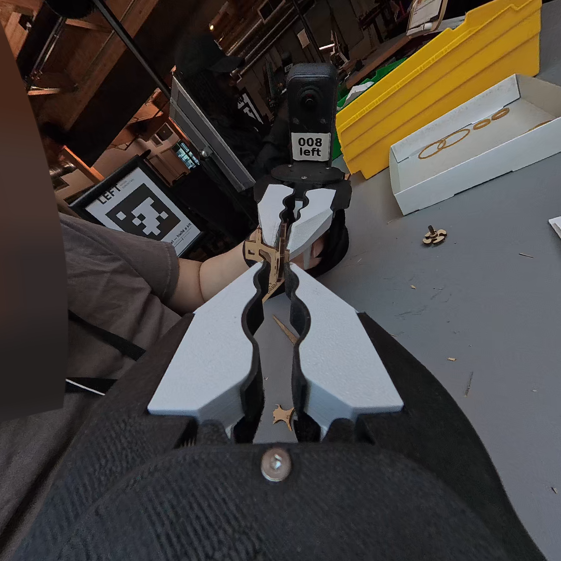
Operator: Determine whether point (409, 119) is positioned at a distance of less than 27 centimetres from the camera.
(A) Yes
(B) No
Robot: (B)
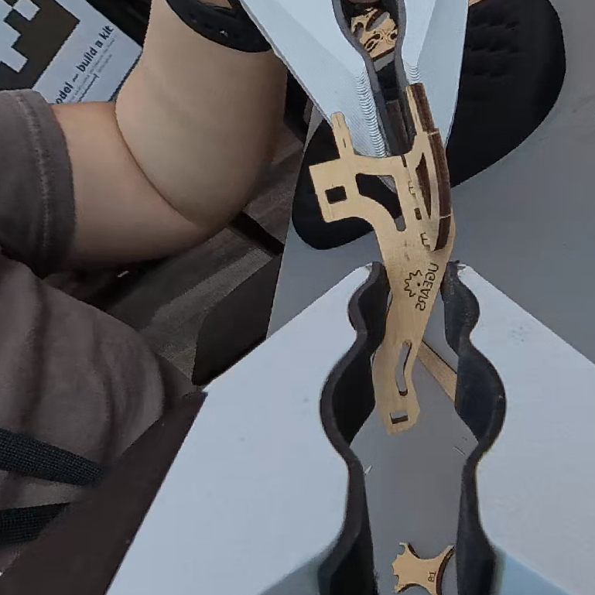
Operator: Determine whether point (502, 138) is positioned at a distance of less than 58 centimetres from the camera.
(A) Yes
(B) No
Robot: (A)
